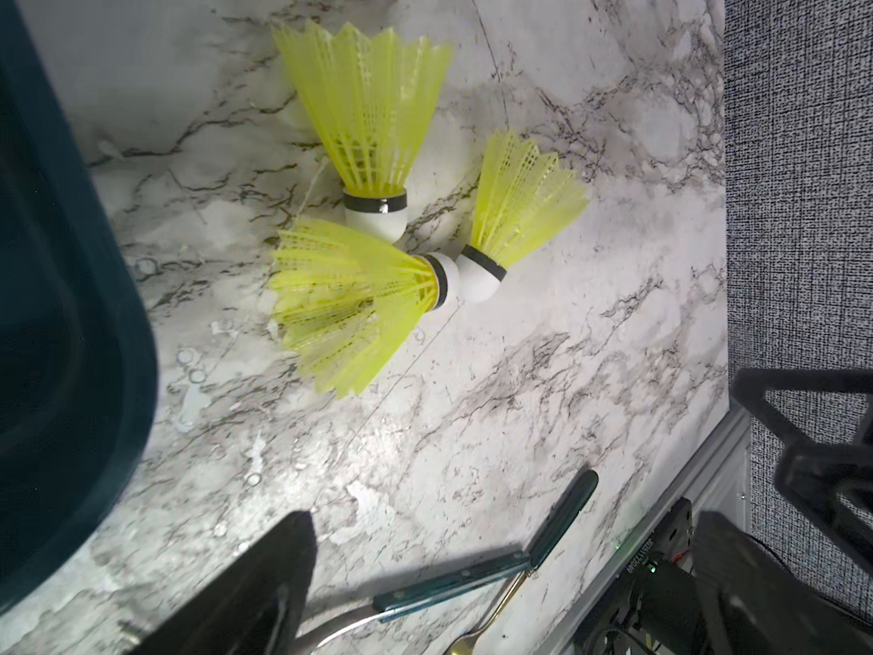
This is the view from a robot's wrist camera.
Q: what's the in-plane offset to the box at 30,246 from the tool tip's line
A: 13.6cm to the left / 4.8cm up
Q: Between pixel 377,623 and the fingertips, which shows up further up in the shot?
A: The fingertips
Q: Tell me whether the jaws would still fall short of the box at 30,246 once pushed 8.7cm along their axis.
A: No
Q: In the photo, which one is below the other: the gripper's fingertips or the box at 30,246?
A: The gripper's fingertips
